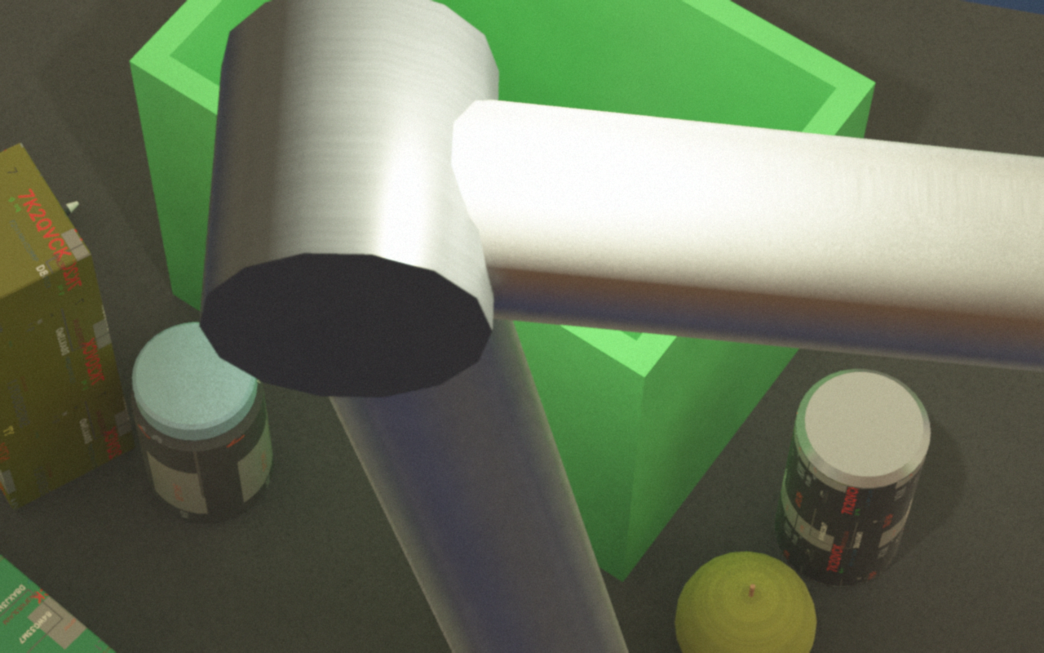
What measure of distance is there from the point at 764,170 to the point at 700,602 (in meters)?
0.602

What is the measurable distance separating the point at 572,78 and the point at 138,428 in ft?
0.977

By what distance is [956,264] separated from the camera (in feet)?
2.653

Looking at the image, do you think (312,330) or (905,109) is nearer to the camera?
(312,330)

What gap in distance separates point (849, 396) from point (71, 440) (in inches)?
15.83

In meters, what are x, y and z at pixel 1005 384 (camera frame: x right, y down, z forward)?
(0.263, 0.032, 1.513)

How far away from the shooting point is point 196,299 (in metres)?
1.519

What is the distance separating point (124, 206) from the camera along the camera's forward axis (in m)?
1.562

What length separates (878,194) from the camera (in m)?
0.810

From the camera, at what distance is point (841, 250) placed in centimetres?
80.6

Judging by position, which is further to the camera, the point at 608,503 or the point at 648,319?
the point at 608,503

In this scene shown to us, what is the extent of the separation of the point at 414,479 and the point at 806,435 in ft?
1.556

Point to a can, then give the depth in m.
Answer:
[851,476], 1.347 m

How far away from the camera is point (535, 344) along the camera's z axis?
130.4cm

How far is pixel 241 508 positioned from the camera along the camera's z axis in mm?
1456

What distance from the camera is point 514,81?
152.5 centimetres

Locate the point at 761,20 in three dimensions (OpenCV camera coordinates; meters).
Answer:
(0.117, -0.150, 1.361)

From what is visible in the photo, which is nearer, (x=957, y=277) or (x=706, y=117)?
(x=957, y=277)
